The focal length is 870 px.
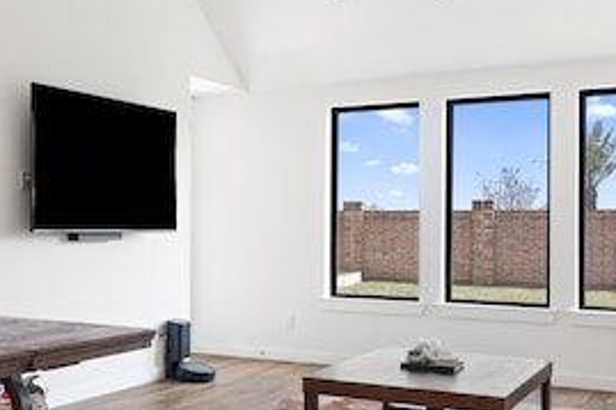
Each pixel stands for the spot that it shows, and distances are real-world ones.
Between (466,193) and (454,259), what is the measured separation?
54 centimetres

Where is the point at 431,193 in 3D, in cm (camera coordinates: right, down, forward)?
(96, -9, 708)

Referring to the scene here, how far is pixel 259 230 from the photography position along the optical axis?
7704mm

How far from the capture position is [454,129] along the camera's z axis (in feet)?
23.6

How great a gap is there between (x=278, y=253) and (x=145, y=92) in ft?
6.83

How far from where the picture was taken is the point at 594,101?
677 cm

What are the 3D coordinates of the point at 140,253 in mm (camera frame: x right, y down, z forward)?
(-1212, 348, 6175)

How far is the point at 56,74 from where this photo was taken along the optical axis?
17.5 ft

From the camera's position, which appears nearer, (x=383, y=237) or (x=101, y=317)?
(x=101, y=317)

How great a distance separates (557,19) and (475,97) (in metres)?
0.95

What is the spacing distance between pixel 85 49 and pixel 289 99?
239cm

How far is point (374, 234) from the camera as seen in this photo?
744cm

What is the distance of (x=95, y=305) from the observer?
18.7 feet

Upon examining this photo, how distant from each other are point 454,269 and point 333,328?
1.11 meters

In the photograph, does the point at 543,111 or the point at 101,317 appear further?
the point at 543,111

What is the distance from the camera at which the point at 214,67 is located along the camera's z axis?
23.4ft

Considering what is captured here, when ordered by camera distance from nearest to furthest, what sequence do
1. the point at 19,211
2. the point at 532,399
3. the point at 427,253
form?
the point at 19,211, the point at 532,399, the point at 427,253

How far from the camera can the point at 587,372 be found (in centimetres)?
657

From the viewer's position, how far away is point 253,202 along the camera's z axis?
7.74m

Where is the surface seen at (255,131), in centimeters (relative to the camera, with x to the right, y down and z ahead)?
(-48, -65, 773)

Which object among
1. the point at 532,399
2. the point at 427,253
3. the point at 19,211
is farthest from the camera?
the point at 427,253

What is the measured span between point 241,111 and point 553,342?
3221 millimetres

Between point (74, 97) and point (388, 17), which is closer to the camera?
point (74, 97)
